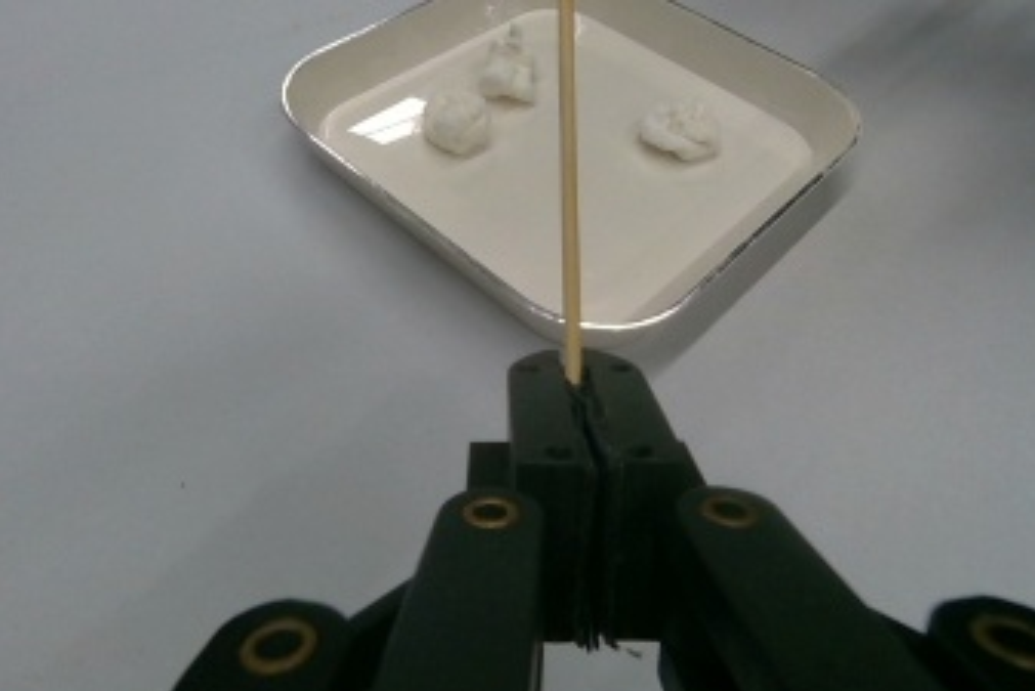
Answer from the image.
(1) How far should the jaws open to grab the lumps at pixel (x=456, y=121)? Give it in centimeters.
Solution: Just about 2.2 centimeters.
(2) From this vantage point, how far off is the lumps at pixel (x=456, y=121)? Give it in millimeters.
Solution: 214 millimeters, roughly.
